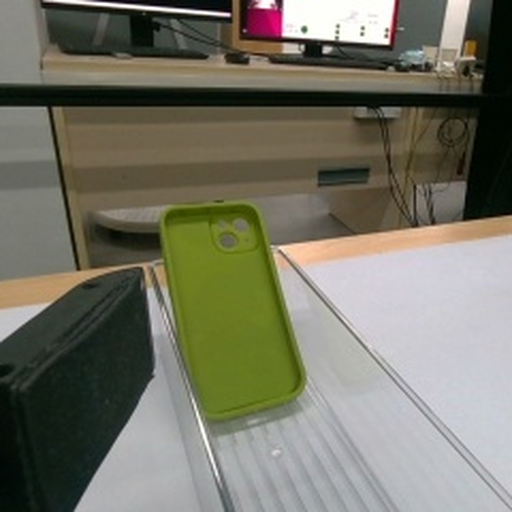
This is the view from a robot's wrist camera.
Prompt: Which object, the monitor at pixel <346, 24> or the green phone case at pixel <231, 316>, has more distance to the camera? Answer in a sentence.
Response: Of the two, the monitor at pixel <346, 24> and the green phone case at pixel <231, 316>, the farther is the monitor.

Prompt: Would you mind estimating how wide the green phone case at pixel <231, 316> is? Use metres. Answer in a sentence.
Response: The green phone case at pixel <231, 316> is roughly 0.073 metres across.

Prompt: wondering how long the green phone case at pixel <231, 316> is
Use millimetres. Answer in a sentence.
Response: The true length of the green phone case at pixel <231, 316>, not its pixel size, is 150 millimetres.

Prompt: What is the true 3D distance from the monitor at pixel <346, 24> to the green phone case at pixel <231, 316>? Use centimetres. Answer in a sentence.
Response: The direct distance between the monitor at pixel <346, 24> and the green phone case at pixel <231, 316> works out to 170.9 centimetres.

